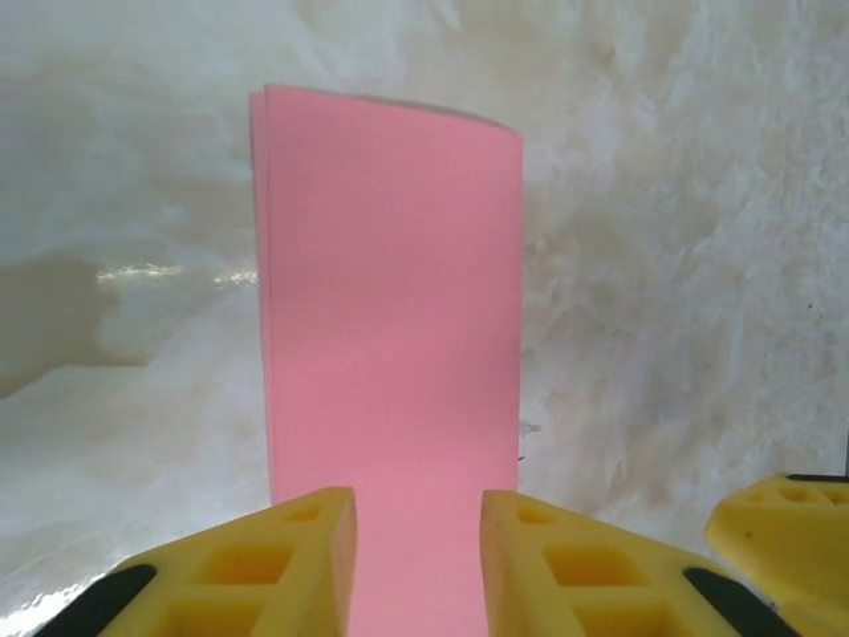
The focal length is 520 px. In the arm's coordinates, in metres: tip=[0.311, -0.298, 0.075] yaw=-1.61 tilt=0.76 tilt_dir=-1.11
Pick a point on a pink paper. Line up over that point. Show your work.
Pink paper: at (390, 202)
Spot straight below the gripper: (274, 429)
Offset right in the picture ≈ 0.038 m
Offset up in the picture ≈ 0.063 m
Picture right, in the arm's axes = (cos(yaw), sin(yaw)) = (cos(-1.61), sin(-1.61)) = (-0.039, -0.999)
Picture up, in the arm's axes = (-sin(yaw), cos(yaw)) = (0.999, -0.039)
Move = offset right × picture right + offset up × picture up = 0.038 × (-0.039, -0.999) + 0.063 × (0.999, -0.039) = (0.061, -0.040) m
New position = tip + move = (0.311, -0.298) + (0.061, -0.040) = (0.372, -0.338) m
Distance to move = √(0.061² + (-0.040)²) = 0.073 m
Lined up already (within 0.02 m)? 0.073 ≥ 0.02, so no
